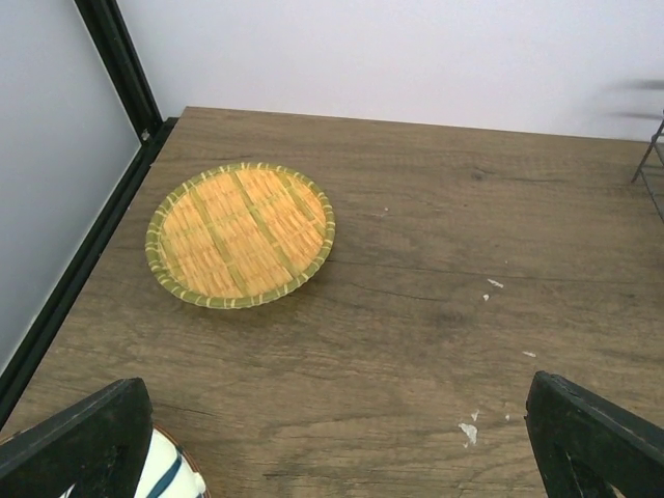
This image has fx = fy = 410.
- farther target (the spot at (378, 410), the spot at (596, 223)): spot at (596, 223)
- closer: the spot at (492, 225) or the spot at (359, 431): spot at (359, 431)
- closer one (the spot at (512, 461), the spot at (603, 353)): spot at (512, 461)
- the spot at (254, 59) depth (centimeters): 48.3
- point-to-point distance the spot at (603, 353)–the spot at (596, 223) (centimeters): 15.2
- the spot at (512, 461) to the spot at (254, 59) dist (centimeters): 48.2
